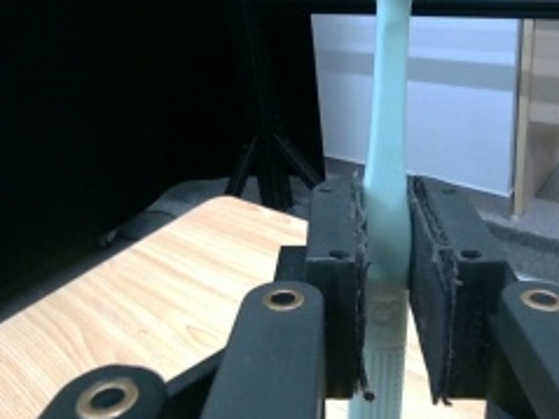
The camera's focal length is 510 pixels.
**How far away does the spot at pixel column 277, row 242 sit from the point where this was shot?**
1.8 ft.

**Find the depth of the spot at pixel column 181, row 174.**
5.4 ft.

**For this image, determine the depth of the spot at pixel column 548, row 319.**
0.2 ft.

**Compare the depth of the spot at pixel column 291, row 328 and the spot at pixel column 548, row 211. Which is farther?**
The spot at pixel column 548, row 211.

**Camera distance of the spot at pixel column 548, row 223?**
4.7 ft.

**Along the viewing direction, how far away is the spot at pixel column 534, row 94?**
4.2 ft.

